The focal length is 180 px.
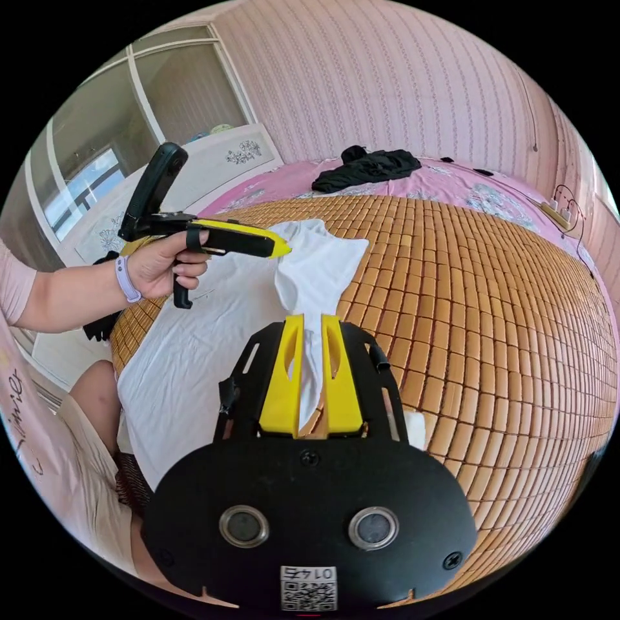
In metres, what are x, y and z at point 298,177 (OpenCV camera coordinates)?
(-0.066, -0.752, 0.816)

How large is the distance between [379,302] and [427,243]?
6.60 inches

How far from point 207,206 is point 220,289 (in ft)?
3.193

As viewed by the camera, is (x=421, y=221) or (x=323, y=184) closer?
(x=421, y=221)

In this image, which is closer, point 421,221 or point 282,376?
point 282,376

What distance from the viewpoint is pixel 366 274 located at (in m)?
0.266

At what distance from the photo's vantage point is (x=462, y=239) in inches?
10.25

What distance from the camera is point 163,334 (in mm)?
313

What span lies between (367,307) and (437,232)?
240 millimetres

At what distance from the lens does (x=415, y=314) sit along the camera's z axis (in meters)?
0.205

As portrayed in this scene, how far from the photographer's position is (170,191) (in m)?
0.713

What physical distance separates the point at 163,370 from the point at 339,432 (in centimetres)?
34.6

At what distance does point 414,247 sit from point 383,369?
0.288 metres

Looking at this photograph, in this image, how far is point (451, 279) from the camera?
219mm

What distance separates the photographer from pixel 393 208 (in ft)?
1.228

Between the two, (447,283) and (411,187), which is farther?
(411,187)

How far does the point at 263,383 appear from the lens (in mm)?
71

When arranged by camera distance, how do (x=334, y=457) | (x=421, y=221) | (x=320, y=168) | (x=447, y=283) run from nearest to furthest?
(x=334, y=457)
(x=447, y=283)
(x=421, y=221)
(x=320, y=168)

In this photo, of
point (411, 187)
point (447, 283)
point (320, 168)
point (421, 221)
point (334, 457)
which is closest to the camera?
point (334, 457)

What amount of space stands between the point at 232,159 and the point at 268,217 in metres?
1.019

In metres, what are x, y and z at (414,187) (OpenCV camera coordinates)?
(0.339, -0.416, 0.444)

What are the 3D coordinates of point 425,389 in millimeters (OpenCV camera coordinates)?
(115, 73, 152)

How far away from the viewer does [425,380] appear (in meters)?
0.158
